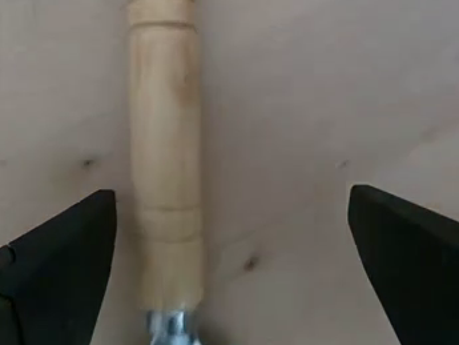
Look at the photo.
depth of the handle at (x=164, y=95) (centimeters) = 9.9
the handle at (x=164, y=95) up/down from approach axis (gripper frame) (centimeters) = up: 2.8
the handle at (x=164, y=95) horizontal side vs hand = left
